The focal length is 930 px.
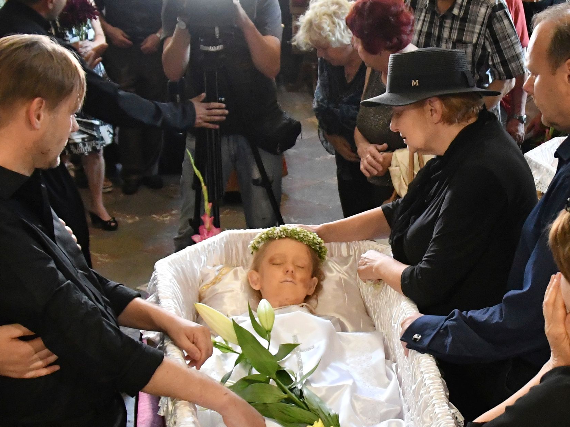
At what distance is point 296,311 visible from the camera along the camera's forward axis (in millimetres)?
3254

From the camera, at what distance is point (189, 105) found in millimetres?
4884

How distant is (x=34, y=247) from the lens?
2241 mm

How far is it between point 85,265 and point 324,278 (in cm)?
109

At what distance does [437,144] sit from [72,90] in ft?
3.58

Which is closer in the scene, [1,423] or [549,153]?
[1,423]

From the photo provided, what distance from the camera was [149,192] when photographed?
283 inches

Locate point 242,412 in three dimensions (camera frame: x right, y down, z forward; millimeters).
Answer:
(-107, 515, 2415)

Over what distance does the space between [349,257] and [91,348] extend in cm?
155

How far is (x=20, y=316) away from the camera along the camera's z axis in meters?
2.26

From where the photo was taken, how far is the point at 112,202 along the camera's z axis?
701cm

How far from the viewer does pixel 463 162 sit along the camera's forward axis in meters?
2.73

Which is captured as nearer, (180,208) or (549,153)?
(549,153)

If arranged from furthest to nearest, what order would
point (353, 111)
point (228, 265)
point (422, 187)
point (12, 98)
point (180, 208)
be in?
point (180, 208) > point (353, 111) > point (228, 265) > point (422, 187) > point (12, 98)

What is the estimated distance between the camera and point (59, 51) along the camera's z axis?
2.33 m

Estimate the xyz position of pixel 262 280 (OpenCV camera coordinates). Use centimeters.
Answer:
(-8, 25, 346)

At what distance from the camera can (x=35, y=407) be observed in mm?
2399

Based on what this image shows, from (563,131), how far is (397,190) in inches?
53.0

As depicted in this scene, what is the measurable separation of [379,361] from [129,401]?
1648 millimetres

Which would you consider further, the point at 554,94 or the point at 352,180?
the point at 352,180

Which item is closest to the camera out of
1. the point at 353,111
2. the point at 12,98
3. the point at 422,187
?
the point at 12,98

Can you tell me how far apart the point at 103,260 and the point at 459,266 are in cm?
362

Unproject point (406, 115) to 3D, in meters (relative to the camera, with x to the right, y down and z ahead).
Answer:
(0.37, -0.30, 2.81)
